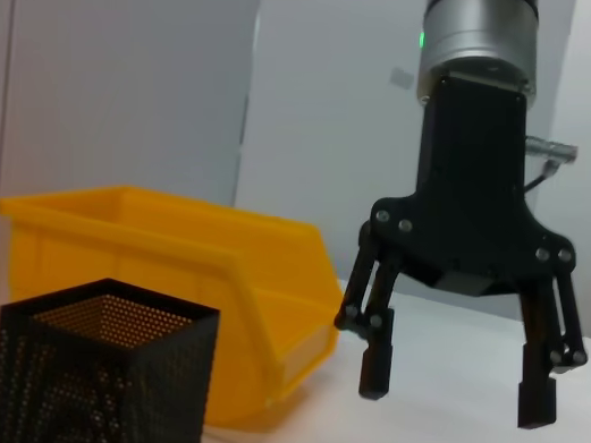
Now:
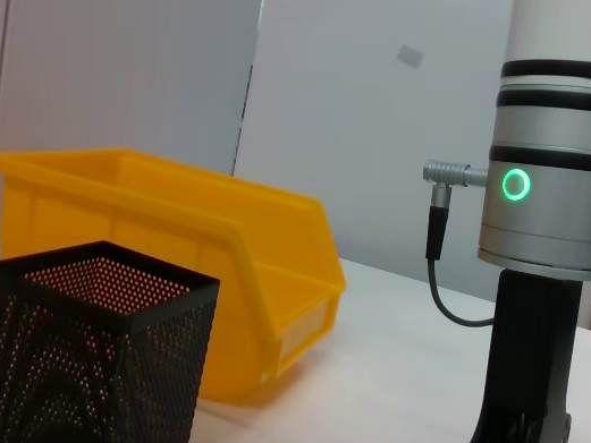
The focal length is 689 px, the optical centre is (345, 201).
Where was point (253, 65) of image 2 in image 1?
[248, 95]
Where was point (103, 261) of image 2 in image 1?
[109, 297]
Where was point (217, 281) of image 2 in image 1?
[217, 311]
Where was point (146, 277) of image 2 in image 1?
[150, 311]
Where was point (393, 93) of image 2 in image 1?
[385, 116]
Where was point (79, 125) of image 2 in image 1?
[81, 165]
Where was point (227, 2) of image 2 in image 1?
[219, 37]
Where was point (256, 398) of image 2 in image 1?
[263, 422]
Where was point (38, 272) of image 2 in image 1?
[46, 312]
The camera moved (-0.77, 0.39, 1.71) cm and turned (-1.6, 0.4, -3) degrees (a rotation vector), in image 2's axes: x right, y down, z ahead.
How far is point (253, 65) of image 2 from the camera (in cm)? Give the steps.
Match in image 1: (248, 95)
Lens distortion: small
Without the rotation = (248, 95) rotated by (1.6, -0.4, 3) degrees = (249, 70)
Disparity in y = 70 - 65 = 5 px, too small to triangulate
Depth by eye: about 91.7 cm
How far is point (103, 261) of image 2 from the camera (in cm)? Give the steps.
Match in image 1: (109, 297)
Lens distortion: small
Without the rotation = (109, 297) rotated by (1.6, -0.4, 3) degrees = (100, 265)
Disparity in y = 265 - 261 = 4 px, too small to triangulate
Depth by eye: about 35.4 cm
